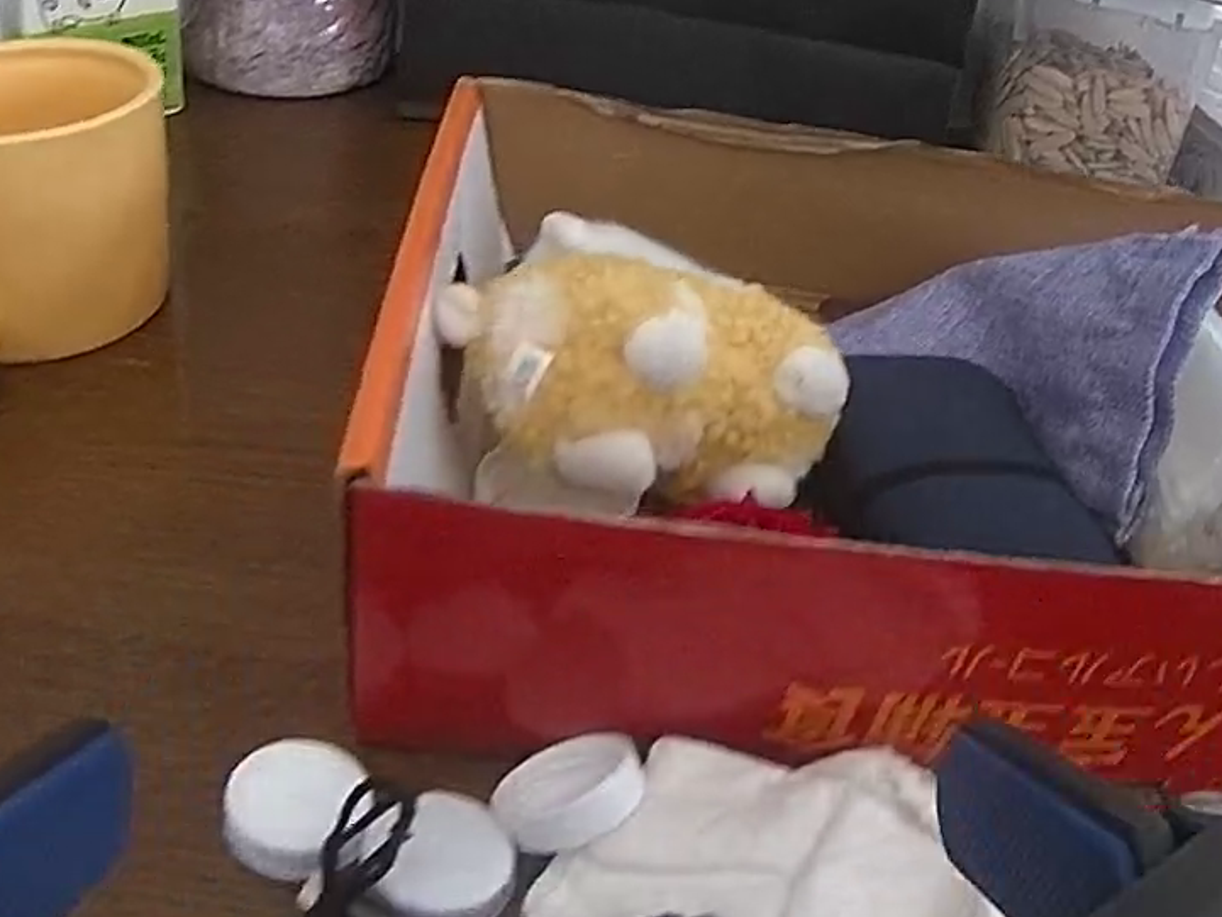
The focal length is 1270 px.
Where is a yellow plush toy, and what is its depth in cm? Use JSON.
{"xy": [624, 368], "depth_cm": 27.9}
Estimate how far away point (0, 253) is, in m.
0.343
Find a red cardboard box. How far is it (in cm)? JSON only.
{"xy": [492, 629], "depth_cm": 23.8}
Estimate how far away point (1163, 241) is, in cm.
32.9
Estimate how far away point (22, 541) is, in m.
0.303
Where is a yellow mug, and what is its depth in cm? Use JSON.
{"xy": [21, 161], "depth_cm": 33.2}
